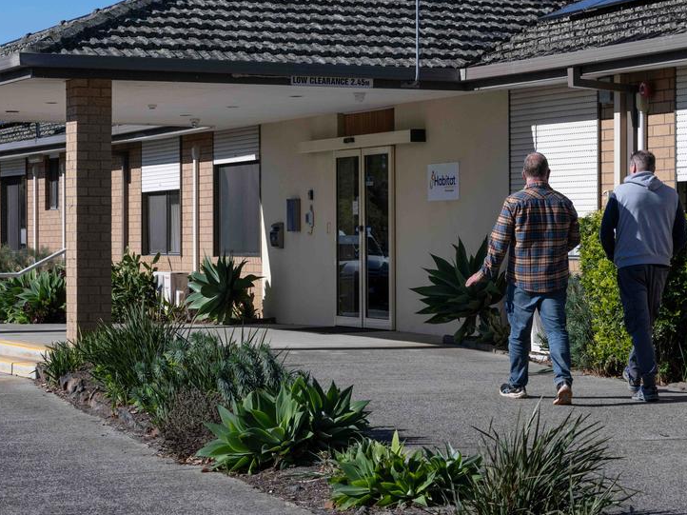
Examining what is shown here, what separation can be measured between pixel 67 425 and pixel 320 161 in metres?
8.91

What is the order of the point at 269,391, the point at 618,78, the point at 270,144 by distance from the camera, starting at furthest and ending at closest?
the point at 270,144 → the point at 618,78 → the point at 269,391

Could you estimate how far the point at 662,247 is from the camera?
10.2m

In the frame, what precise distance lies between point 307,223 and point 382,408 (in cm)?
904

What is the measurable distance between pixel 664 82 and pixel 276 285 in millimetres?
8094

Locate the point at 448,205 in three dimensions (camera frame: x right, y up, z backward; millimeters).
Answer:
(1277, 636, -16231)

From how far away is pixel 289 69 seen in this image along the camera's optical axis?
14006mm

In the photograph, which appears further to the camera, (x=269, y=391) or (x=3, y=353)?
(x=3, y=353)

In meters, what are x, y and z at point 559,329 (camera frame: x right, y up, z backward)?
(1.63, -0.55, -10.10)

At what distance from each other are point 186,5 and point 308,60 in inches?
70.1

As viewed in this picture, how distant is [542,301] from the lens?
1018 centimetres

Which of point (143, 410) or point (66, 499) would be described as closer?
point (66, 499)

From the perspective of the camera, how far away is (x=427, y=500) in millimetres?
6877

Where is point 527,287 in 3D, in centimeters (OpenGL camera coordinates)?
(140, -22, -1016)

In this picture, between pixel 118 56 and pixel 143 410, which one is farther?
pixel 118 56

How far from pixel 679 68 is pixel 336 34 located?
408cm

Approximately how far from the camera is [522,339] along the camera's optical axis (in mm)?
10270

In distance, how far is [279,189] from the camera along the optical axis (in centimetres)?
1967

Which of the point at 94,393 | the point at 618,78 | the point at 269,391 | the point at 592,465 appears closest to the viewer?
the point at 592,465

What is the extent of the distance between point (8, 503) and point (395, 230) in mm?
10075

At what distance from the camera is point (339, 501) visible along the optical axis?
23.5 ft

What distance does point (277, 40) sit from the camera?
14.6 meters

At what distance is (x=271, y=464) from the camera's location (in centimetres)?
823
